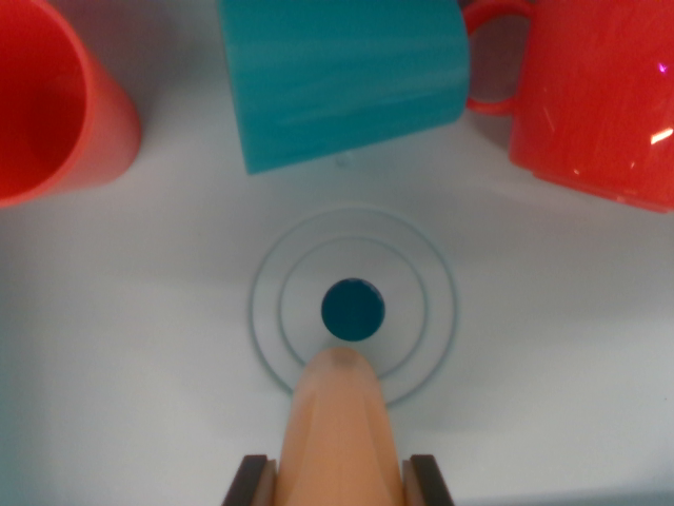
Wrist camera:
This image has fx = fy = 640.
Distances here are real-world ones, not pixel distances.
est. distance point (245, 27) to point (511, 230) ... 0.091 m
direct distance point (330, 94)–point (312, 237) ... 0.048 m
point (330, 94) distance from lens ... 0.143 m
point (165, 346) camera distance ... 0.179 m
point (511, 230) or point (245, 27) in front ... Point (245, 27)
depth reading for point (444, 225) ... 0.181 m
